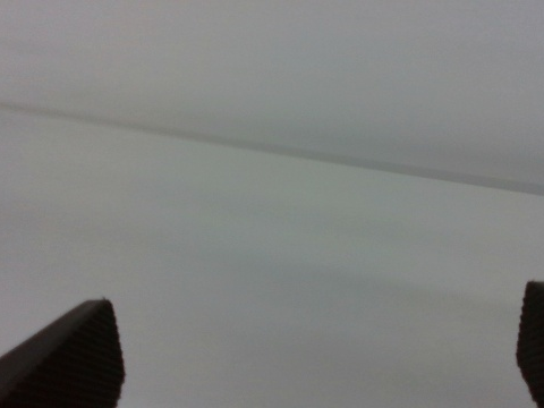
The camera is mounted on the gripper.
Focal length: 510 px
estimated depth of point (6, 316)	41.4 centimetres
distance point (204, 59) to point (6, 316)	36.7 centimetres
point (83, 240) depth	48.8 centimetres
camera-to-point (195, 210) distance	53.2 centimetres
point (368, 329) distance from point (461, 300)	8.9 centimetres
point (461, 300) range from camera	43.1 centimetres
